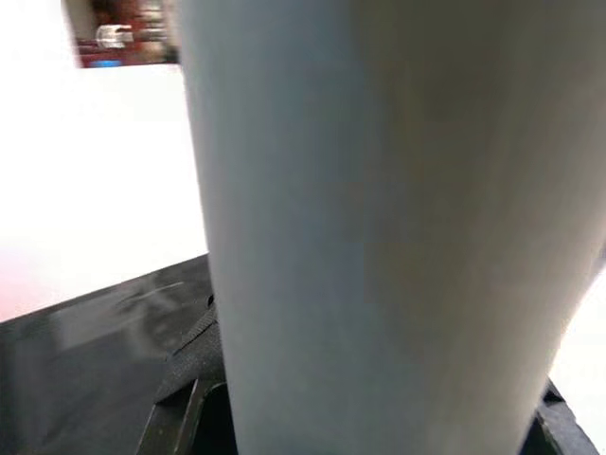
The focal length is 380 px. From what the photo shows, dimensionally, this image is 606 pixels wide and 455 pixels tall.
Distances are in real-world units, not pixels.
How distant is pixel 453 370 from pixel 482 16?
42 mm

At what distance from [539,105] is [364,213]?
21mm

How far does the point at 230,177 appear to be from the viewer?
48 millimetres

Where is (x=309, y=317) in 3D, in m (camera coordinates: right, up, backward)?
(0.000, -0.012, -0.050)

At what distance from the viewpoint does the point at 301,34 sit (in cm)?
3.8

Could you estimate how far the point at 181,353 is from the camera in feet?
0.238

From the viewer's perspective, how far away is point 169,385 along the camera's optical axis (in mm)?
66

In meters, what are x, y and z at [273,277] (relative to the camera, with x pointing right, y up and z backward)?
(-0.004, -0.007, -0.050)

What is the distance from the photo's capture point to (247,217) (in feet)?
0.158

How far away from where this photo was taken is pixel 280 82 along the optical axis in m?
0.040

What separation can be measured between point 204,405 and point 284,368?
0.019m

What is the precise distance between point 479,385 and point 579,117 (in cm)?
3.7

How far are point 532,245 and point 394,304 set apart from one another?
0.058 feet

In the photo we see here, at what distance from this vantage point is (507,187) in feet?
0.137

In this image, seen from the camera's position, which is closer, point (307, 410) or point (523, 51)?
point (523, 51)

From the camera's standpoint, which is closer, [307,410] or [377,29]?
[377,29]

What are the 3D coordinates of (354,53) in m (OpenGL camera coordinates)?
(0.005, 0.016, -0.037)

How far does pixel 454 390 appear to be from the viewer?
2.10 inches

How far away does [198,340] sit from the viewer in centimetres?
7.4

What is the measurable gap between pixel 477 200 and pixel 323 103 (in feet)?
0.065
